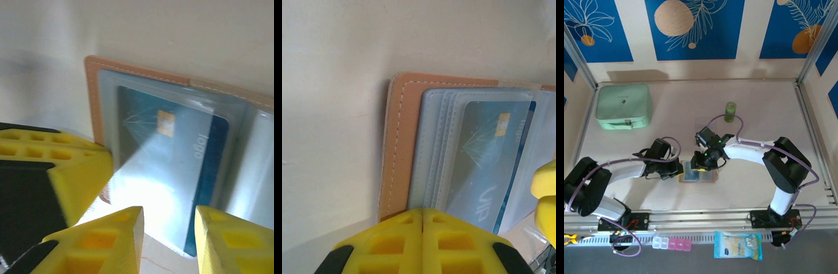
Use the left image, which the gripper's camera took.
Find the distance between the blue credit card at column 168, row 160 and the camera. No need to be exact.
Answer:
About 104 mm from the camera.
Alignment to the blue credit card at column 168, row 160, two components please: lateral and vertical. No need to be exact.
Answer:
Shift it 1 mm left and 16 mm up.
